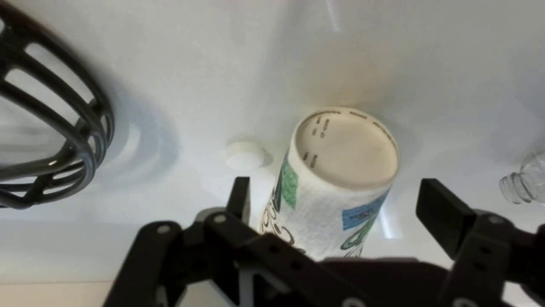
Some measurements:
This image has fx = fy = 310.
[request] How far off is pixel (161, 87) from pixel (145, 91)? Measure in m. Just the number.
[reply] 0.009
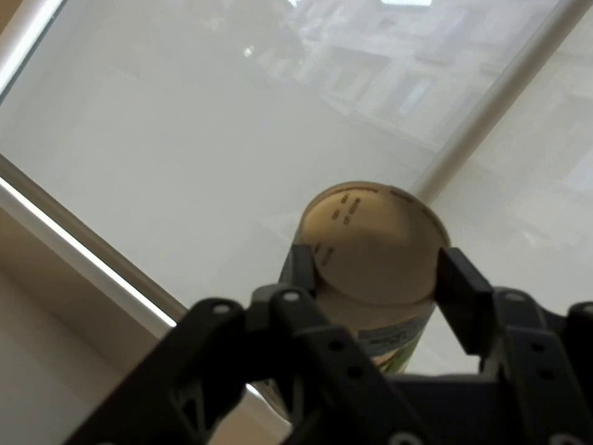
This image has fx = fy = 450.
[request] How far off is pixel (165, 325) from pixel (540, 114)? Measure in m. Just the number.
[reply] 0.982
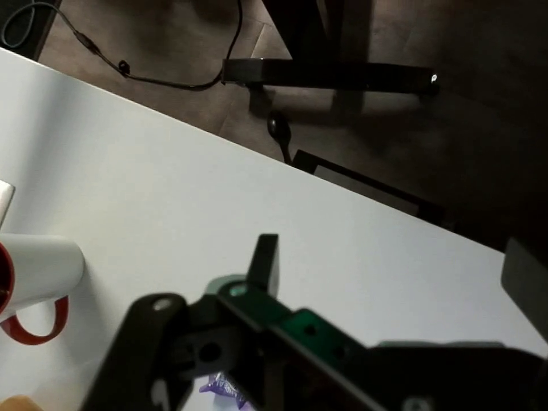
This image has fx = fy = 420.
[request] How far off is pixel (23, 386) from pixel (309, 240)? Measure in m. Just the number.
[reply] 0.407
